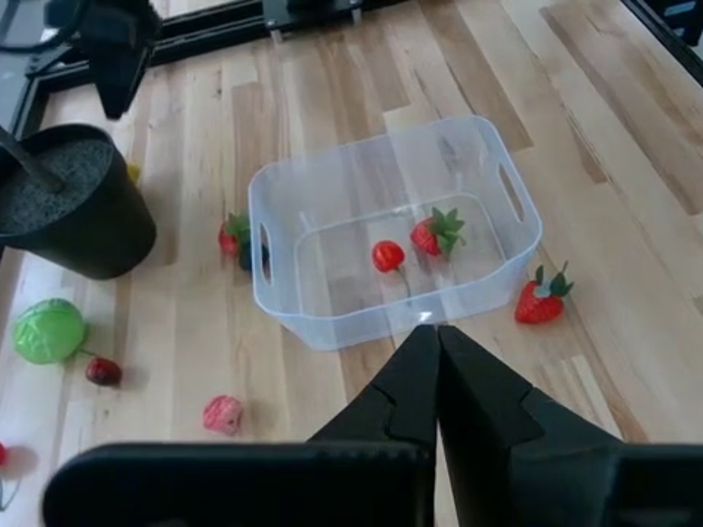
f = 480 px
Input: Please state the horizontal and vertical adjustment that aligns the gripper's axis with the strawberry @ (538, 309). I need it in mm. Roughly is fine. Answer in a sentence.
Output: Go 89mm right and 90mm down.
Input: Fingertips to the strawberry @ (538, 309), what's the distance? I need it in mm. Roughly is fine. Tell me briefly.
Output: Something like 252mm.
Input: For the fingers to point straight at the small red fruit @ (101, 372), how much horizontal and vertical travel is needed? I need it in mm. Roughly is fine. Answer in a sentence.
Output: The move is 241mm left and 144mm down.
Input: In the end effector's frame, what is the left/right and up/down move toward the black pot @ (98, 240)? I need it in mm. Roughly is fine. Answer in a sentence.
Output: Shift 258mm left and 55mm down.
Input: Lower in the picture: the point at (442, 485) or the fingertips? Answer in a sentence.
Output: The point at (442, 485) is lower in the picture.
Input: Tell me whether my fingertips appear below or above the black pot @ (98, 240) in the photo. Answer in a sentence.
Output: The fingertips appear below the black pot @ (98, 240) in the photo.
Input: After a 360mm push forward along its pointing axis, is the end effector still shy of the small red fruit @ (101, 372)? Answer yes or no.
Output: No
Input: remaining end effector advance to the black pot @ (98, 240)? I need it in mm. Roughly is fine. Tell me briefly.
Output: 272mm from the fingertips.
